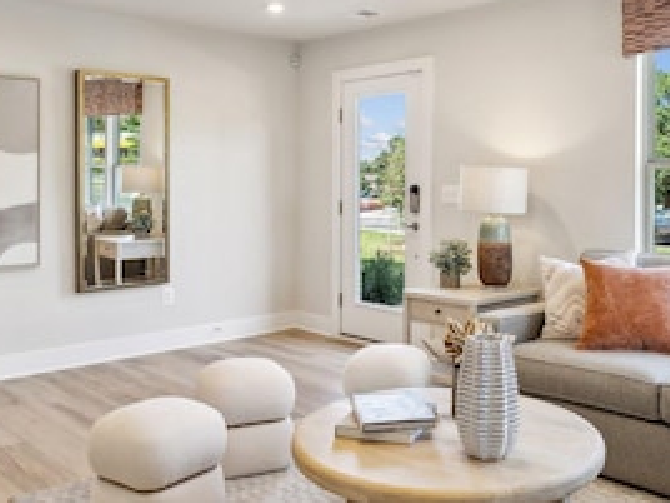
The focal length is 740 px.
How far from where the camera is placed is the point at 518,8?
4480 millimetres

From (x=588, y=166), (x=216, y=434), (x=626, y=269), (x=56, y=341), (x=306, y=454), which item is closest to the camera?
(x=306, y=454)

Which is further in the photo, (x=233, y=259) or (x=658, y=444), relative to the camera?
(x=233, y=259)

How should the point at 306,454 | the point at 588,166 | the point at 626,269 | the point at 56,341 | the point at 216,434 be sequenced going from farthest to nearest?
the point at 56,341 → the point at 588,166 → the point at 626,269 → the point at 216,434 → the point at 306,454

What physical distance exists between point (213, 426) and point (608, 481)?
1.63m

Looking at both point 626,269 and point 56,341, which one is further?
point 56,341

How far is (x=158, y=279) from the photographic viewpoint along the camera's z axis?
553 cm

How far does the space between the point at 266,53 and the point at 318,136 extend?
0.78 metres

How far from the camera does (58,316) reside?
5.16 metres

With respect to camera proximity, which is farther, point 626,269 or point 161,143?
point 161,143

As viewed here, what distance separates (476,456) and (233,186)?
161 inches

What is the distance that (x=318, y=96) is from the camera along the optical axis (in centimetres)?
602

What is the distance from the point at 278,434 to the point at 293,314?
10.2ft

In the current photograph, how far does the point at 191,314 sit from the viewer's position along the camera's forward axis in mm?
5759

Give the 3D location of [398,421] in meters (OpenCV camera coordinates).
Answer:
(0.20, 0.50, 2.25)

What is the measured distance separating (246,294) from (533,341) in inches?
118

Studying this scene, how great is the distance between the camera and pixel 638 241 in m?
3.99

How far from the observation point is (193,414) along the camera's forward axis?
272 centimetres

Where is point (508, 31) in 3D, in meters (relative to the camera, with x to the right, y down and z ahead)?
(1.11, -1.41, 4.54)

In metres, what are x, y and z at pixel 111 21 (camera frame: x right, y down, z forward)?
(-1.52, -1.59, 5.15)

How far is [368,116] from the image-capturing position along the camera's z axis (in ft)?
18.5

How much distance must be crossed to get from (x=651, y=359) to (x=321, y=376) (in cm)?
230

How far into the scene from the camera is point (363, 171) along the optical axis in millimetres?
5720
